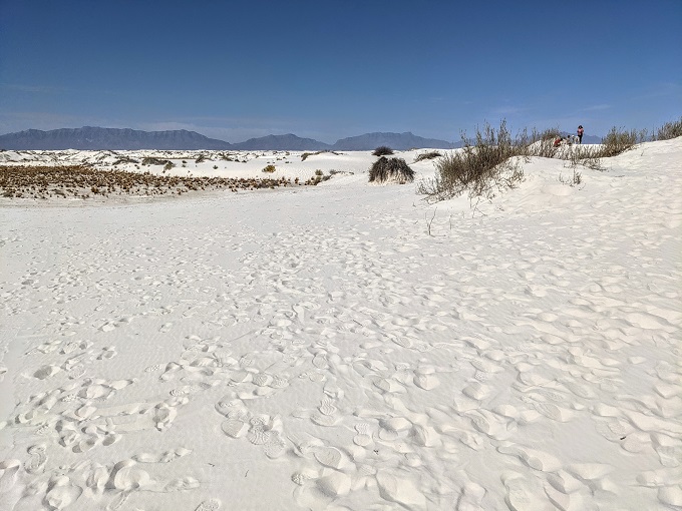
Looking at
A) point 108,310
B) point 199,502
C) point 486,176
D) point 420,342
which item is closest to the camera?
point 199,502

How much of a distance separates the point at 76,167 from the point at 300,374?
1778 inches

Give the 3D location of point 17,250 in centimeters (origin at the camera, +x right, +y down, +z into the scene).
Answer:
(-657, -9, 768)

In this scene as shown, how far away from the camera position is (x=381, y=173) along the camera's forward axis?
21.3m

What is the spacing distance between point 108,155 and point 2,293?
5941cm

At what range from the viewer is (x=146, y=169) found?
33781 millimetres

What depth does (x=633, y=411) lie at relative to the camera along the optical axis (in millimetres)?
2482

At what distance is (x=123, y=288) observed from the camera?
17.6ft

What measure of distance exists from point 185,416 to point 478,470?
6.41 feet

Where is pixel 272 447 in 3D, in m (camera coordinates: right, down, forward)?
(-0.43, 1.19, 2.34)

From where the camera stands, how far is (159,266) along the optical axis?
21.2 ft

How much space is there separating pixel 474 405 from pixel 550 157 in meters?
14.1

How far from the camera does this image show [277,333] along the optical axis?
3824mm

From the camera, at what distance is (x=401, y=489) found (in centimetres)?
202

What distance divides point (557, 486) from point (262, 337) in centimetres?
264

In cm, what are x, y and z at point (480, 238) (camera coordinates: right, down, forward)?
(252, -30, 681)

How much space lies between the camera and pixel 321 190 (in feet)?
64.0

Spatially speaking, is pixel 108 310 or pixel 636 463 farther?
pixel 108 310

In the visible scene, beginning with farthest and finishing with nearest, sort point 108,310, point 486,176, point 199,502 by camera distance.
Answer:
1. point 486,176
2. point 108,310
3. point 199,502

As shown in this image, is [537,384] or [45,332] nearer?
[537,384]

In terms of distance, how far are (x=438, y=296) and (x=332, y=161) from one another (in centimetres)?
3214

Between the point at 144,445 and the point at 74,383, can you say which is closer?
the point at 144,445

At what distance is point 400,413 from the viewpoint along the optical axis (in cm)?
261
